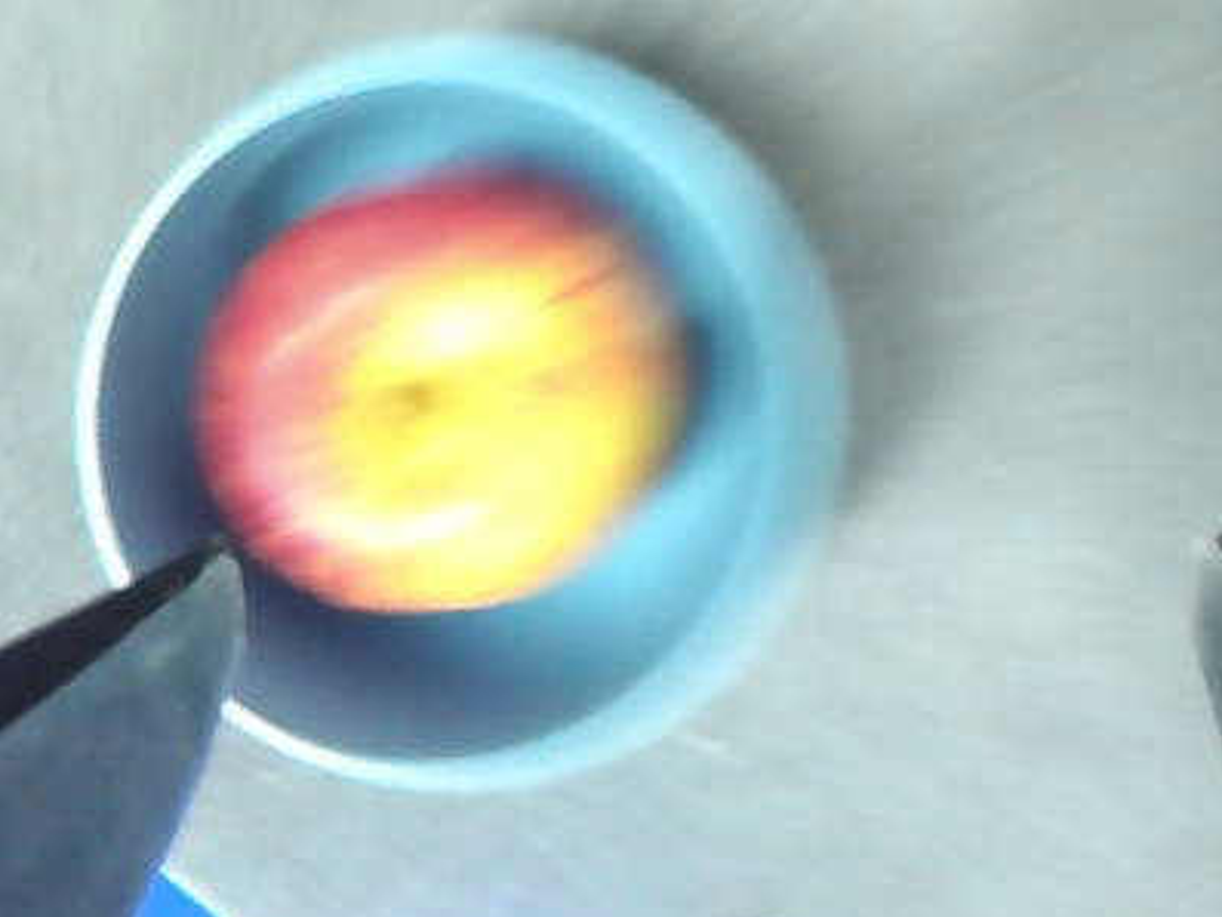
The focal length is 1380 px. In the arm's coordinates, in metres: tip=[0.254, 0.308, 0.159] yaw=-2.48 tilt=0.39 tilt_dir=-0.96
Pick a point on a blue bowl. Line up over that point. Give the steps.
Blue bowl: pixel (549, 684)
Where the gripper would land: (715, 460)
Error right in the picture ≈ -0.029 m
Error up in the picture ≈ -0.038 m
Picture right, in the arm's axes = (cos(yaw), sin(yaw)) = (cos(-2.48), sin(-2.48)) = (-0.789, -0.614)
Picture up, in the arm's axes = (-sin(yaw), cos(yaw)) = (0.614, -0.789)
Move = error right * picture right + error up * picture up = -0.029 * (-0.789, -0.614) + (-0.038) * (0.614, -0.789) = (0.000, 0.048) m
Goal = tip + move = (0.254, 0.308) + (0.000, 0.048) = (0.254, 0.356) m
Distance to move = sqrt(0.000^2 + 0.048^2) = 0.048 m
Lined up to begin with (within 0.02 m)? 0.048 >= 0.02, so no
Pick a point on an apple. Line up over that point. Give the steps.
Apple: pixel (441, 376)
Where the gripper would land: (715, 460)
Error right in the picture ≈ -0.044 m
Error up in the picture ≈ 0.017 m
Picture right, in the arm's axes = (cos(yaw), sin(yaw)) = (cos(-2.48), sin(-2.48)) = (-0.789, -0.614)
Picture up, in the arm's axes = (-sin(yaw), cos(yaw)) = (0.614, -0.789)
Move = error right * picture right + error up * picture up = -0.044 * (-0.789, -0.614) + 0.017 * (0.614, -0.789) = (0.045, 0.014) m
Goal = tip + move = (0.254, 0.308) + (0.045, 0.014) = (0.299, 0.322) m
Distance to move = sqrt(0.045^2 + 0.014^2) = 0.047 m
Lined up to begin with (within 0.02 m)? 0.047 >= 0.02, so no
